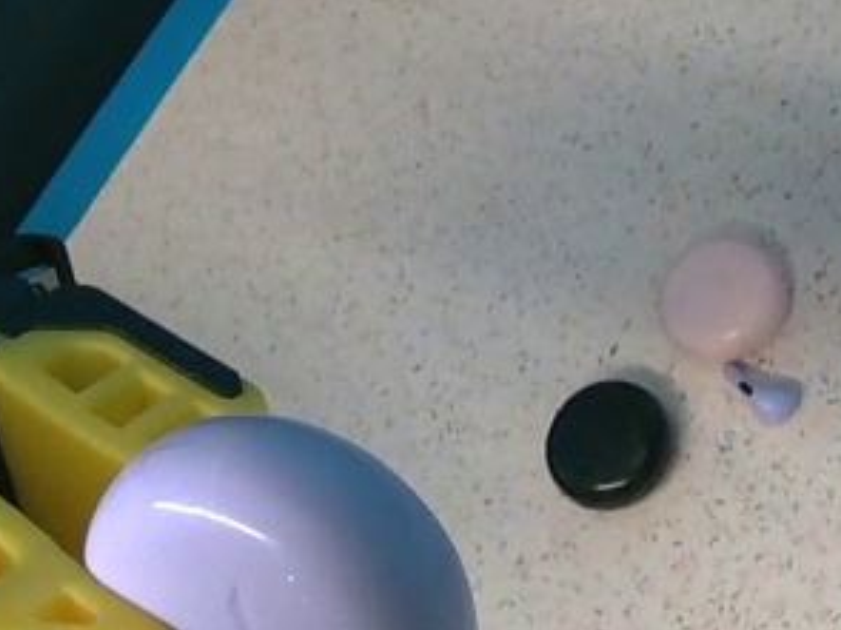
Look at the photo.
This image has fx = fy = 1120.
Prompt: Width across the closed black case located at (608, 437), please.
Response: 0.049 metres.

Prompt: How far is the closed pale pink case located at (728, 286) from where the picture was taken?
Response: 0.412 metres.

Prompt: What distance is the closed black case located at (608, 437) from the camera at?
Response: 0.408 metres.

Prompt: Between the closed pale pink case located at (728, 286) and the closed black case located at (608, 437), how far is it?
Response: 0.071 metres.

